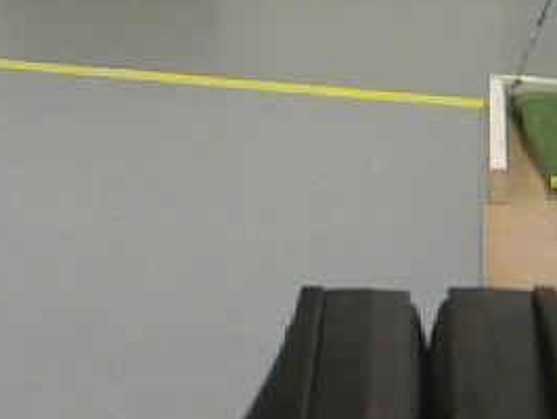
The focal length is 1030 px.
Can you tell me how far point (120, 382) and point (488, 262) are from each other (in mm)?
666

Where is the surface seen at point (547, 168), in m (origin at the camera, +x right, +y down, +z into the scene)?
(0.544, -0.079, 2.061)

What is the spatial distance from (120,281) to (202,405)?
14.31 inches

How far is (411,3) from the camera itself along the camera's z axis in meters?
3.276

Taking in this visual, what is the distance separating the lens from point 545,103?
2286mm

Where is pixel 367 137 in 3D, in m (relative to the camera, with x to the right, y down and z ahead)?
(0.201, -0.164, 2.357)

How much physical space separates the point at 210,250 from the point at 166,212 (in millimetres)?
168

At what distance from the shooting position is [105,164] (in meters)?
2.238

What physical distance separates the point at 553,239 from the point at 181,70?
47.20 inches

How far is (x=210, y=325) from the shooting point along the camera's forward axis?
5.667 ft

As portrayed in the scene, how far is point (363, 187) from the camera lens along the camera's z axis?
2.142 m

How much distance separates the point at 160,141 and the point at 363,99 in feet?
1.734

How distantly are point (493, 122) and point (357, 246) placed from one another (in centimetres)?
49.2

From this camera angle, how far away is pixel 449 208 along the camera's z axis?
2061mm

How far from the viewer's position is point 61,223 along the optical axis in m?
2.020

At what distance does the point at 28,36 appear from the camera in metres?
2.945

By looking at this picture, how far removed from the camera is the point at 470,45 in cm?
293.1

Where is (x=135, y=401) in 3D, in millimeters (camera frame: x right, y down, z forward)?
(-199, 269, 1567)
